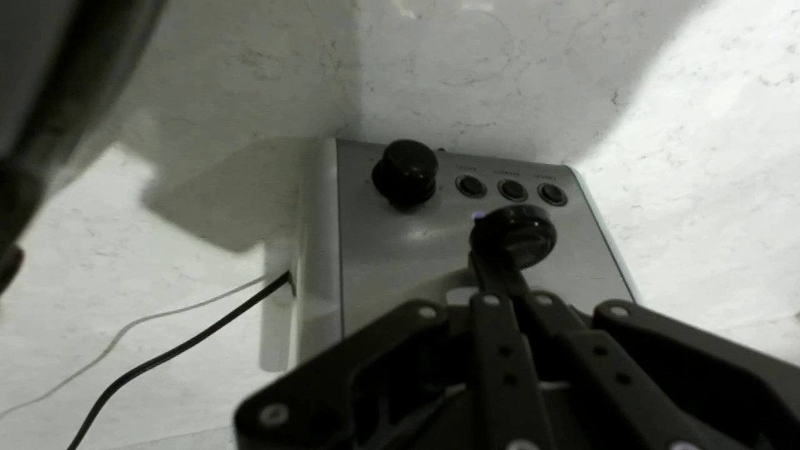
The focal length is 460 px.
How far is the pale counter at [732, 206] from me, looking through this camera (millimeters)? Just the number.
337
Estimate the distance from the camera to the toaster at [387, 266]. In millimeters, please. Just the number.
185
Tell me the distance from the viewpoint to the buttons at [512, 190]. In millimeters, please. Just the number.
222
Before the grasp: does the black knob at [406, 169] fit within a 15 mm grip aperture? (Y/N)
N
